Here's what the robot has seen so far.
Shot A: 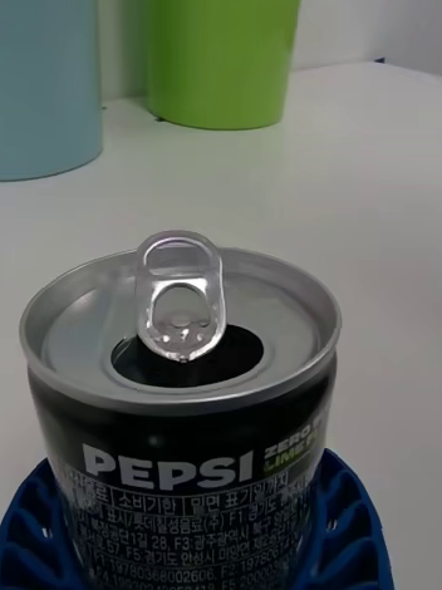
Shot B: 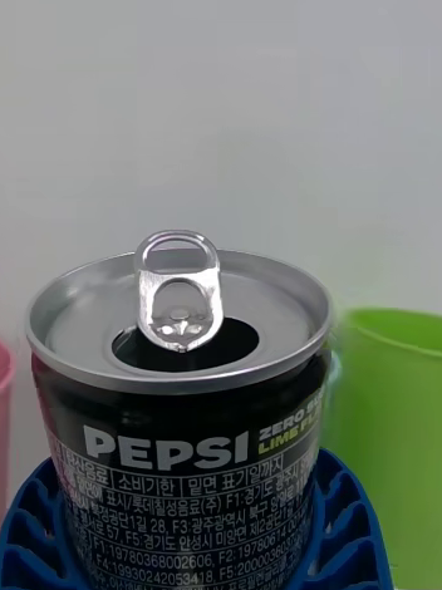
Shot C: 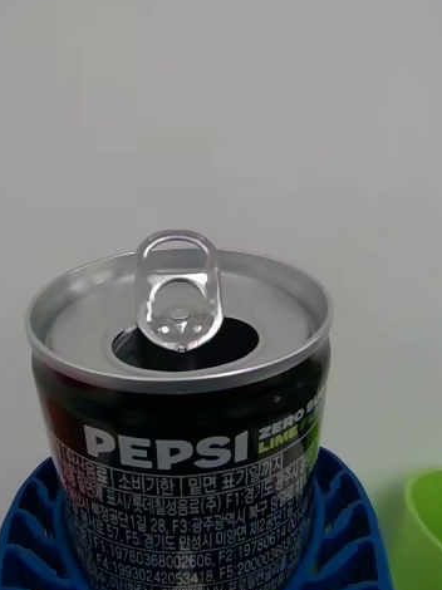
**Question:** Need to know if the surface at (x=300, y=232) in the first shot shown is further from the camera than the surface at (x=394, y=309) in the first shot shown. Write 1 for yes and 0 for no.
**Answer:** 1

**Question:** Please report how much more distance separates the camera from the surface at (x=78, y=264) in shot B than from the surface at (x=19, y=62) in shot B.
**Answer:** Around 5.4 cm deeper.

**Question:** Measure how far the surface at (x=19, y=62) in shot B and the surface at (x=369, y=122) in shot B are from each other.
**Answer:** About 32.5 cm.

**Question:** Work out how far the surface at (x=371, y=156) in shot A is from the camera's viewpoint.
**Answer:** Around 45.7 cm.

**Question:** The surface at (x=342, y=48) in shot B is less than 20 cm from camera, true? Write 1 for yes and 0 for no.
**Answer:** 0

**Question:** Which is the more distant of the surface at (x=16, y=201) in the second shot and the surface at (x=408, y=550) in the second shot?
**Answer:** The surface at (x=408, y=550) in the second shot sits farther back.

